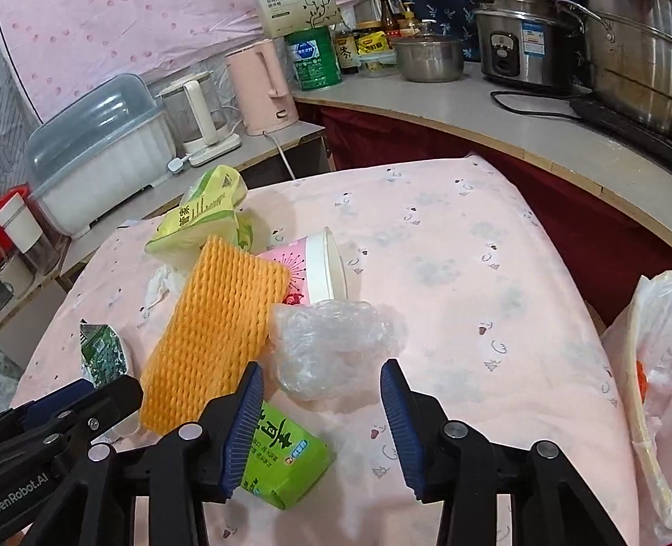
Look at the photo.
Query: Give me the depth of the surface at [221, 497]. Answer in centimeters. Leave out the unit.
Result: 6.0
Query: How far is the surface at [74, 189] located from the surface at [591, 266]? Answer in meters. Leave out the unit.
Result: 1.049
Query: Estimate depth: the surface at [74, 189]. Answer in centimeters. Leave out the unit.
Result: 53.6
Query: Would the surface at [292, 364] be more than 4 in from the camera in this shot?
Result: yes
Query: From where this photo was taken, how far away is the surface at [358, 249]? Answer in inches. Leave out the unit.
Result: 11.9
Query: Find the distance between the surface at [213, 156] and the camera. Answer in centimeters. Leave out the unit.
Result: 69.1
